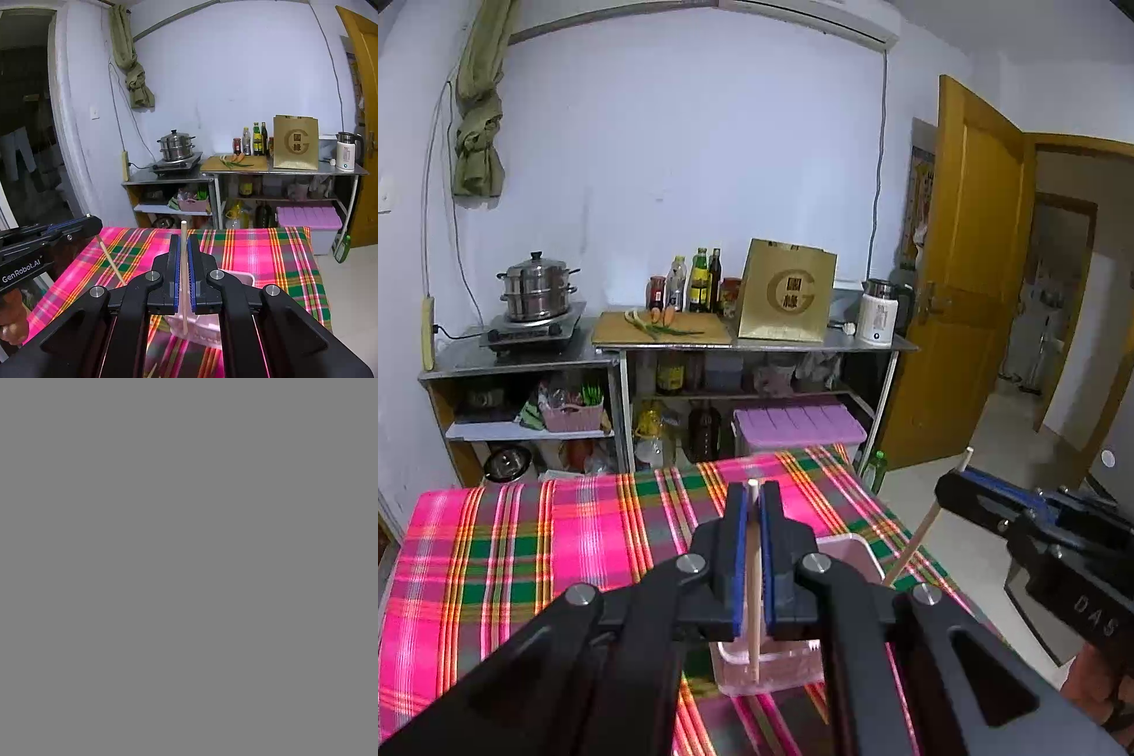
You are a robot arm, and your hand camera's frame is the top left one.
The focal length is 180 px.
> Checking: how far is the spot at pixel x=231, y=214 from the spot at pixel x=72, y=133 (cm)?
~132.7 centimetres
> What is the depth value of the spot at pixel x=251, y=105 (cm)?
~126.0 centimetres
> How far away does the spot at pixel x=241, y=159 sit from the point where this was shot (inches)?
~47.0 inches
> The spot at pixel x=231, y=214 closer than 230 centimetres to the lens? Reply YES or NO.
YES
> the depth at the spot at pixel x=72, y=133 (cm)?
~96.5 centimetres
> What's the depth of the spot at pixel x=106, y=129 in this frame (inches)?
~46.7 inches
